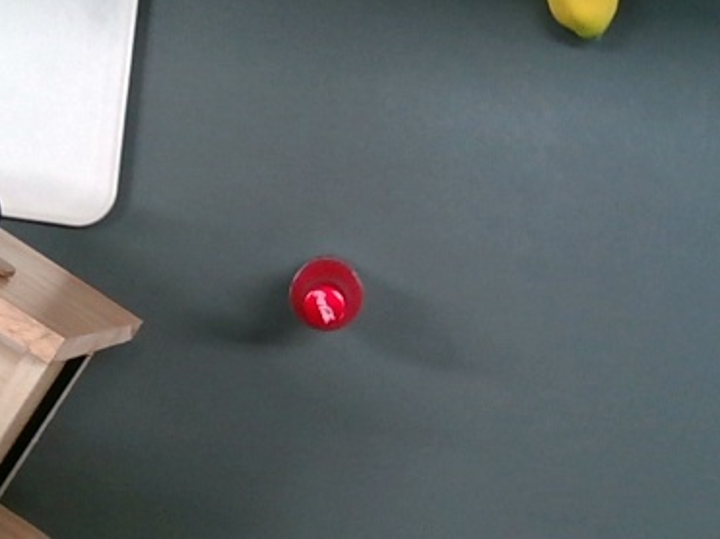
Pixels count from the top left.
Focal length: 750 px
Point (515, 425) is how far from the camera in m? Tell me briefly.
The range from the camera to point (515, 425) is 0.661m.
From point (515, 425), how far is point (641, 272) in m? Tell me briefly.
Measured point to point, point (515, 425) and point (641, 272) are 0.170m apart.
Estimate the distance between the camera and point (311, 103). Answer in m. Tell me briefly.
The z-distance from the camera to point (311, 103) is 0.640m.
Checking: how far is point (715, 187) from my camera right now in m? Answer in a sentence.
Relative to the camera, point (715, 187) sits at a depth of 0.657m.
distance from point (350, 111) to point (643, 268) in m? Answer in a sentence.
The vector from point (350, 111) to point (643, 268) has a length of 0.284m.
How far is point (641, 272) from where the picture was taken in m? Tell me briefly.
The distance from the camera to point (641, 272) is 0.658m.
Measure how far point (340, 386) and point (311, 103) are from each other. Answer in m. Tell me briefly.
The straight-line distance between point (340, 386) and point (311, 103) is 0.244m.
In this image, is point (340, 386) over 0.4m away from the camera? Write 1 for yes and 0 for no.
1
